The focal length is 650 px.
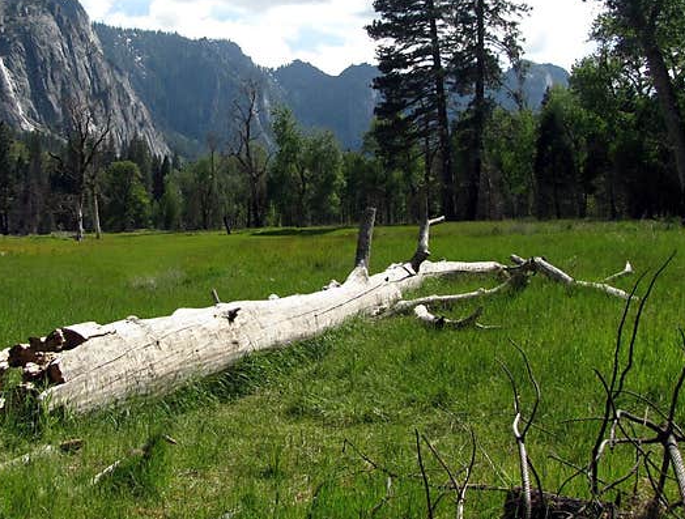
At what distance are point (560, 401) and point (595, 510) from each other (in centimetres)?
243

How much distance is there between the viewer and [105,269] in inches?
825

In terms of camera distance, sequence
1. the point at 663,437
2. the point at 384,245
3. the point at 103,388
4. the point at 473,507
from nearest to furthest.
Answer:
the point at 663,437, the point at 473,507, the point at 103,388, the point at 384,245

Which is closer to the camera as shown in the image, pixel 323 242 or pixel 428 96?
pixel 323 242

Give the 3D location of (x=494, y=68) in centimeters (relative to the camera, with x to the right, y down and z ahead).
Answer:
(869, -1109, 3895)

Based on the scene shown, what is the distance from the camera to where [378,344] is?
788 centimetres

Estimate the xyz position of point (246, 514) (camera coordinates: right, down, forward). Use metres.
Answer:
(-0.55, 1.43, 3.63)

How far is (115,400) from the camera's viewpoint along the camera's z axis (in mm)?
5828

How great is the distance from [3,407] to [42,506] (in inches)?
77.5

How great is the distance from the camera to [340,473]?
14.6 feet

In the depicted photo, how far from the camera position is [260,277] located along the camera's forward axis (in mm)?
15955

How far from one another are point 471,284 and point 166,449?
817 centimetres

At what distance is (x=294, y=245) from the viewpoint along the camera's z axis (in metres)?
24.9

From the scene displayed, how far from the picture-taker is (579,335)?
24.2 ft

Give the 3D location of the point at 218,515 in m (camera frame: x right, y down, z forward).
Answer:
(-0.73, 1.50, 3.77)

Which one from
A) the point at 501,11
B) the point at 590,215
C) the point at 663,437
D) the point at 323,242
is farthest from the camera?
the point at 590,215

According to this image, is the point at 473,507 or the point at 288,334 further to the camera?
the point at 288,334

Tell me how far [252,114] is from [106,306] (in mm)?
55930

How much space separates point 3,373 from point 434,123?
38.4 meters

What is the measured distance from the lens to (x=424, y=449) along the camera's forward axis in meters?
4.98

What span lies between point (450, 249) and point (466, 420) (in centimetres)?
1294

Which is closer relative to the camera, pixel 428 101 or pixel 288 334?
pixel 288 334

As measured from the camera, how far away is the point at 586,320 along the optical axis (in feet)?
26.9
